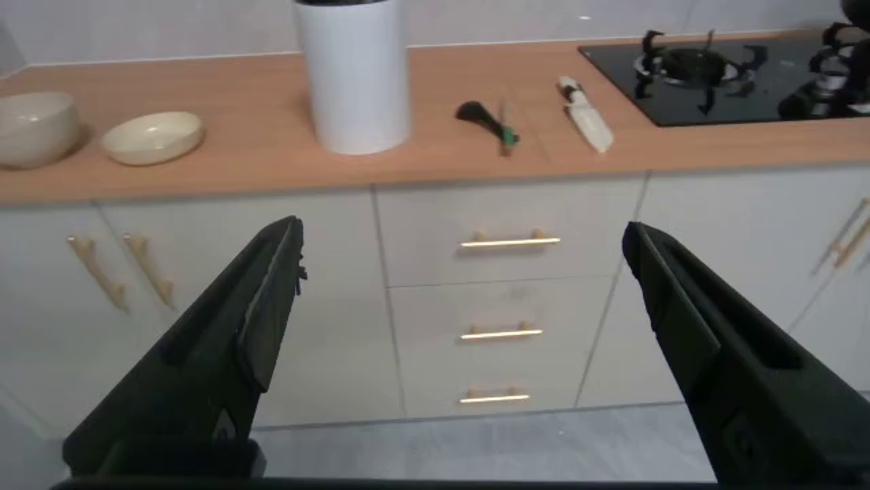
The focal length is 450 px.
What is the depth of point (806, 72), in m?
0.829
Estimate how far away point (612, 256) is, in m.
0.731
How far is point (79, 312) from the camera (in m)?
0.732
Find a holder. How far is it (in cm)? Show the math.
Location: (352, 71)
Edge pixels: (309, 79), (406, 71)
Size in the image = sqrt((406 - 309)^2 + (79 - 71)^2) = 97 px
Physical size: about 12.4 cm
Distance from the camera = focal length * physical size / size in the image = 450 * 12.4 / 97 = 57.5 cm
